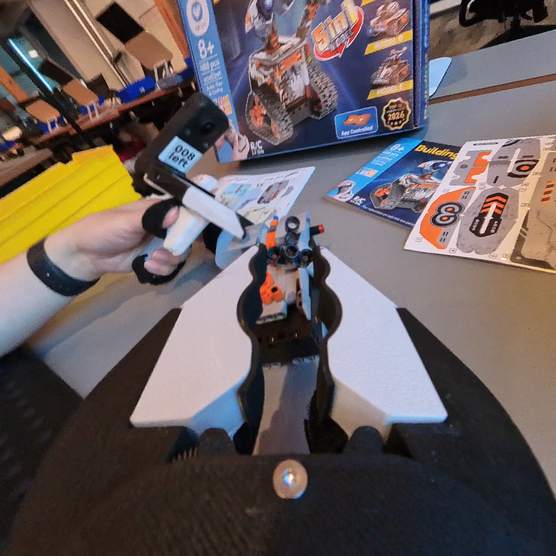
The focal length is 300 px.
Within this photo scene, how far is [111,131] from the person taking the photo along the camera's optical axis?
316.3 centimetres

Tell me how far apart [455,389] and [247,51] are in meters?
0.46

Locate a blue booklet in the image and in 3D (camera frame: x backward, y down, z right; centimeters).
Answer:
[389,184], at (-29.8, -9.7, 11.6)

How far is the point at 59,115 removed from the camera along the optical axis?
13.019ft

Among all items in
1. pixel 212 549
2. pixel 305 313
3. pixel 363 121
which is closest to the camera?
pixel 212 549

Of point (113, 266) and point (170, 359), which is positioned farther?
point (113, 266)

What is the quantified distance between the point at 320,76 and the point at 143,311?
1.114 feet

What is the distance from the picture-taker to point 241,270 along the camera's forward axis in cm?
11.4

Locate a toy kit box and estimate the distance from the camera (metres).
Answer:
(309,35), 0.335 metres

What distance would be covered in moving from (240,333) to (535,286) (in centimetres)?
18.9

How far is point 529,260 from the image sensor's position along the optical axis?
7.22 inches

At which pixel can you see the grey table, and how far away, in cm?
(476, 340), 16.6 cm

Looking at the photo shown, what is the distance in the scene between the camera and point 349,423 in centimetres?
7.1

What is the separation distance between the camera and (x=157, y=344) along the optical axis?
84 millimetres

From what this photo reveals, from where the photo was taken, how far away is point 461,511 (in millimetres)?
45

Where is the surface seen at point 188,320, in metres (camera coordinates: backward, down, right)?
(-0.092, 0.013, -0.027)

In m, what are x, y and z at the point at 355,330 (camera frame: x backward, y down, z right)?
(-0.085, 0.015, 0.023)

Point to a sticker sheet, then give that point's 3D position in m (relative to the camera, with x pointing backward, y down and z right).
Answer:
[533,207], at (-0.207, -0.052, 0.190)

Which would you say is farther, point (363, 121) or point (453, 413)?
point (363, 121)

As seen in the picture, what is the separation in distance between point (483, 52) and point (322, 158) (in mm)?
316

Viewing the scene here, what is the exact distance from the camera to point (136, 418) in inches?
2.60
